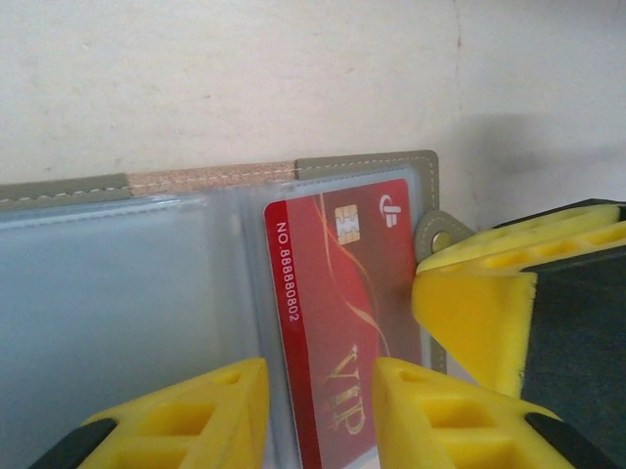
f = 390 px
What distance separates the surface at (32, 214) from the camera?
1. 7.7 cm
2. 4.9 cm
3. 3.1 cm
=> 1
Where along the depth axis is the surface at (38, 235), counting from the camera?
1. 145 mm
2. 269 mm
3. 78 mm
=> 3
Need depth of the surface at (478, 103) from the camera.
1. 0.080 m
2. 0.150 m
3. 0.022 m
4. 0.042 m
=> 2
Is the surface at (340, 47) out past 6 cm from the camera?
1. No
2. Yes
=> 2
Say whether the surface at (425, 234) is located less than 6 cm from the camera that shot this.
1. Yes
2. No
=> 2
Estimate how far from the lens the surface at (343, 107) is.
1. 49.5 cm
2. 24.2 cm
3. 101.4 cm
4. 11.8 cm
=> 4
